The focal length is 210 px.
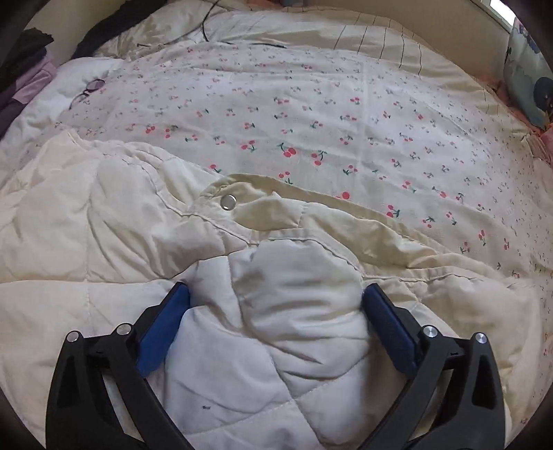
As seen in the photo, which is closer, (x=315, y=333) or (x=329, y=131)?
(x=315, y=333)

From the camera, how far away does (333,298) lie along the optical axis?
10.5 centimetres

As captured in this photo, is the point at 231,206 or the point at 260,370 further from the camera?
the point at 231,206

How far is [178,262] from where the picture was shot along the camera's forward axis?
0.117 m

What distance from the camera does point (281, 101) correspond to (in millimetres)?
221

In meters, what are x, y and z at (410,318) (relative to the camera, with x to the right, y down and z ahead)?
(0.060, 0.041, 0.074)

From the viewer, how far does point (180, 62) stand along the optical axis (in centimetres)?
32.1

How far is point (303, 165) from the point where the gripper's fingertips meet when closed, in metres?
0.104

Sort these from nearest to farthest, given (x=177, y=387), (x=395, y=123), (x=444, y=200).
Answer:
(x=177, y=387) → (x=444, y=200) → (x=395, y=123)

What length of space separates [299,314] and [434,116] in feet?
1.151

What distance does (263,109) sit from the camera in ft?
0.705

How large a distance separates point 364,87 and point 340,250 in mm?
269

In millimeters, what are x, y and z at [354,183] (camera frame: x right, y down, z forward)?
(68, -36, 172)

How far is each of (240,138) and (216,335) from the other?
172mm

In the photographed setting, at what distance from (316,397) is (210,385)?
52mm

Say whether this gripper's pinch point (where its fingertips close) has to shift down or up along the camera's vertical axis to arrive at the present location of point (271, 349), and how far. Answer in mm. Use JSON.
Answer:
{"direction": "down", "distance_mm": 25}

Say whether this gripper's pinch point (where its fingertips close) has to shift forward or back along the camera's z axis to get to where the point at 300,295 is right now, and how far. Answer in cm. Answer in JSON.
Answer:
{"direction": "back", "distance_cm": 2.5}

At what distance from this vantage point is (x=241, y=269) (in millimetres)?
114

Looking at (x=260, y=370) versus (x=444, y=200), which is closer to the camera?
(x=260, y=370)

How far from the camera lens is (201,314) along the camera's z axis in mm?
101

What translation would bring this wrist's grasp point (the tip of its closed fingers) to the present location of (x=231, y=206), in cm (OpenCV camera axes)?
(-2.9, -4.9, 0.5)

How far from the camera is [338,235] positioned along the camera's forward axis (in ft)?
0.430

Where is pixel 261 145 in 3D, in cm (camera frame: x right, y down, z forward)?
(-1.3, -7.4, 18.8)

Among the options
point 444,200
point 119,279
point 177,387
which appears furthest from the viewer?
point 444,200

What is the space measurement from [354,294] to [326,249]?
0.030 m

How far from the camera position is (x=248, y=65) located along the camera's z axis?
30.0 cm
